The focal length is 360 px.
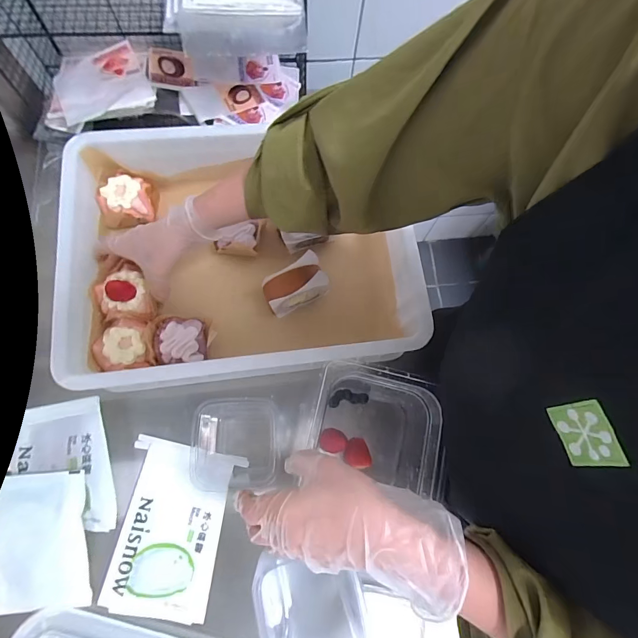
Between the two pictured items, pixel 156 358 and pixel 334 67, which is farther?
pixel 334 67

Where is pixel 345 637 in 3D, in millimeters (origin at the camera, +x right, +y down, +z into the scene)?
(28, 341, 384)

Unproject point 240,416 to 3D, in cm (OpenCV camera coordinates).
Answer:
(-10.5, 13.1, 48.3)

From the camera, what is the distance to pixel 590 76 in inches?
6.57

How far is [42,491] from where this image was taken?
1.322 feet

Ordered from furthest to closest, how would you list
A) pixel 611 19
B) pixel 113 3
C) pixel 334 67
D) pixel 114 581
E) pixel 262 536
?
pixel 334 67 → pixel 113 3 → pixel 114 581 → pixel 262 536 → pixel 611 19

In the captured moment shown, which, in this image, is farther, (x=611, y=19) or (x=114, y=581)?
(x=114, y=581)

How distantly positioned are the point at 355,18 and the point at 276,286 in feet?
1.710

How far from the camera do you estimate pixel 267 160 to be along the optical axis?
33.2cm

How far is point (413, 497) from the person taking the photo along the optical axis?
0.839 ft

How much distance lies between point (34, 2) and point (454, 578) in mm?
863

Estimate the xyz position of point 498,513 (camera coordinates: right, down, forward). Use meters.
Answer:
(0.139, 0.150, 0.277)

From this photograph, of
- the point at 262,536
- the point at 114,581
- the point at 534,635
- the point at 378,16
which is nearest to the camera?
the point at 534,635

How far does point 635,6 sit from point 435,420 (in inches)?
14.24

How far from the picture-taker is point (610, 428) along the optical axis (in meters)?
0.188

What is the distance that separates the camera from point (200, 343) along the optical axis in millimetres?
461

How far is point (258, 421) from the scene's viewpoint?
48.6 cm

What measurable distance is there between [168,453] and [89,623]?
0.188 m

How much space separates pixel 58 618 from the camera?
398mm

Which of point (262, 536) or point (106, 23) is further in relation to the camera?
point (106, 23)

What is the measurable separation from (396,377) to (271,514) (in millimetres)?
206

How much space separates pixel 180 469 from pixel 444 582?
13.52 inches

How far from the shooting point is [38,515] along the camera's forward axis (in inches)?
15.80
